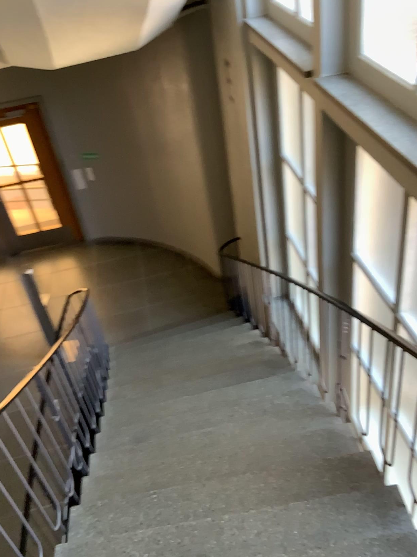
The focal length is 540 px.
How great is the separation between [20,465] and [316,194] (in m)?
2.30

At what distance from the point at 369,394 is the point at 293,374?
30.8 inches

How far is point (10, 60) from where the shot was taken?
4.48m

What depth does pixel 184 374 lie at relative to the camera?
4793mm

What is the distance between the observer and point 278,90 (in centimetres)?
420

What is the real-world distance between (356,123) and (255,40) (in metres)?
1.88

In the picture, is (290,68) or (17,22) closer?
(290,68)

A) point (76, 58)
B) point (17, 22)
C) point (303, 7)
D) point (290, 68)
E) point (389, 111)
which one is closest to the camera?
point (389, 111)

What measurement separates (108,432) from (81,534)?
1.24m

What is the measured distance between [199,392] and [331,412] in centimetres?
118

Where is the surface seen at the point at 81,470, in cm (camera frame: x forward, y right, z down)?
(324, -77, 115)

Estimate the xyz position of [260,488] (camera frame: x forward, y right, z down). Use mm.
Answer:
(2731, 264, 1064)

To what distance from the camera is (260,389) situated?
13.6 feet

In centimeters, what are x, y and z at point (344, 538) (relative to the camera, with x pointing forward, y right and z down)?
(225, 57, 109)

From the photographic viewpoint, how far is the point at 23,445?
8.03 ft

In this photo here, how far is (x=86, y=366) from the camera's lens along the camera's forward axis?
4298mm

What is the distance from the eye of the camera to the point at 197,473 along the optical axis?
3.00 m

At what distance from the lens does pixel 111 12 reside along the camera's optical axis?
375cm

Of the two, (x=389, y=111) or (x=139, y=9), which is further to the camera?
(x=139, y=9)

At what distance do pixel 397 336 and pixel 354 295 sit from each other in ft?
2.18

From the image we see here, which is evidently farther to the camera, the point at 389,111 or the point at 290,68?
the point at 290,68

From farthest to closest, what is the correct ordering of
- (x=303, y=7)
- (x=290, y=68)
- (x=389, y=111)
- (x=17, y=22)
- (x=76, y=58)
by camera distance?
(x=76, y=58)
(x=17, y=22)
(x=290, y=68)
(x=303, y=7)
(x=389, y=111)

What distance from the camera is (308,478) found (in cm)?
276
